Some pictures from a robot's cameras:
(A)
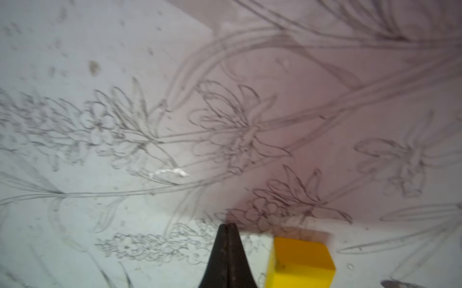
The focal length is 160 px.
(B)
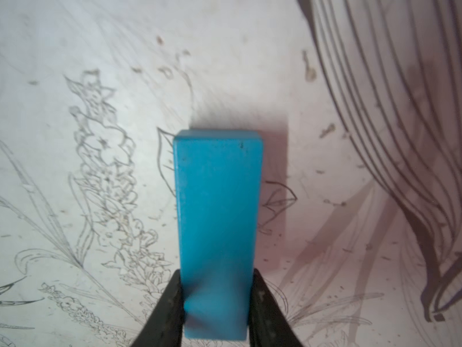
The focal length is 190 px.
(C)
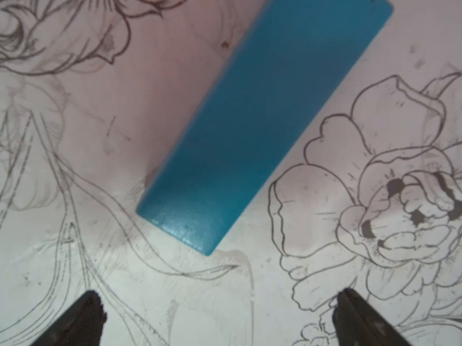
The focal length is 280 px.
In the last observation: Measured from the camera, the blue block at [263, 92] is 8.3 cm away.
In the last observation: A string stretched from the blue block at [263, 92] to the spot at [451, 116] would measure 7.5 cm.
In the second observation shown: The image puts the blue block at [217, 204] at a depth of 7.3 cm.
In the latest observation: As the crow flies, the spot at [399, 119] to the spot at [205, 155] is 7.3 cm.
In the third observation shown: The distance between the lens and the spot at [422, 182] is 11.4 cm.
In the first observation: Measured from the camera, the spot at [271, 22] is 6.3 cm away.
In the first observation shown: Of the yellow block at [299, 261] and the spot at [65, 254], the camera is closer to the yellow block at [299, 261].
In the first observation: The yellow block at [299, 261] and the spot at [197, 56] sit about 11.0 cm from each other.
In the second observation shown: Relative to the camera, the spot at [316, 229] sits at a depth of 10.2 cm.
